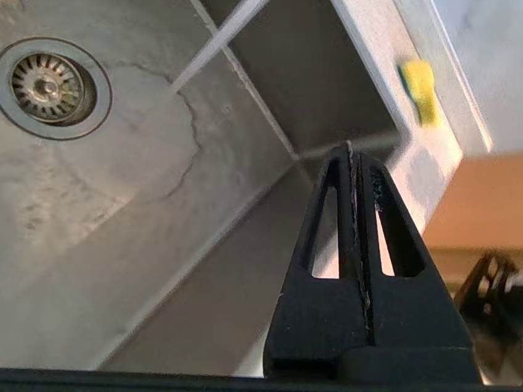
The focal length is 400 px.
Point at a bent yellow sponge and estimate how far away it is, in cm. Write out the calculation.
Pixel: (421, 90)
Edges: (412, 59), (432, 127)
Span in the image = √((432 - 412)² + (127 - 59)²) = 71 px
True span ≈ 9.8 cm
Depth = focal length · true span / span in the image = 400 · 9.8 / 71 = 55.2 cm
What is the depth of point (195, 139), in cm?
56.6
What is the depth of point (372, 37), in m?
0.515
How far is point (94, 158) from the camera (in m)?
0.471
